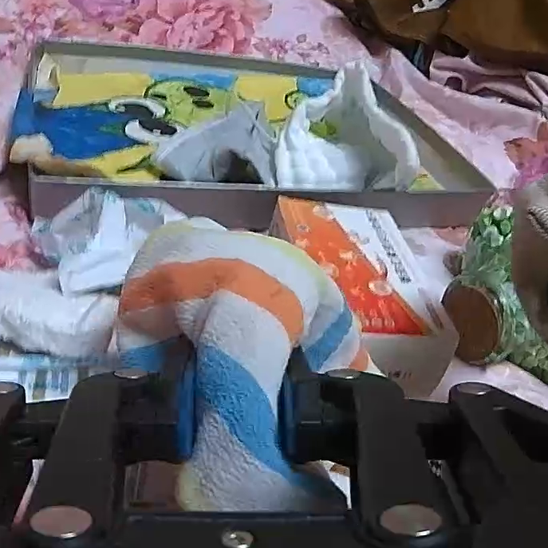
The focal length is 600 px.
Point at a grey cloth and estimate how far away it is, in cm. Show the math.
Pixel: (215, 147)
Endpoints: (164, 140), (273, 145)
Size in the image = √((273 - 164)² + (145 - 140)²) = 109 px
Physical size ≈ 7.9 cm
Distance from the camera = focal length · physical size / size in the image = 600 · 7.9 / 109 = 43.5 cm
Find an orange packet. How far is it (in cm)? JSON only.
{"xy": [359, 254], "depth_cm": 33.0}
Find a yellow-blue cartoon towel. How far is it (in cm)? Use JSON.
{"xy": [104, 119], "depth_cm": 48.6}
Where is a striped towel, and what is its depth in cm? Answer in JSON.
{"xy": [231, 294], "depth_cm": 12.8}
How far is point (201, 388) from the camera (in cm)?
11.1
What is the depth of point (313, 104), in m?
0.419
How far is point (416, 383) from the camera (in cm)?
28.5
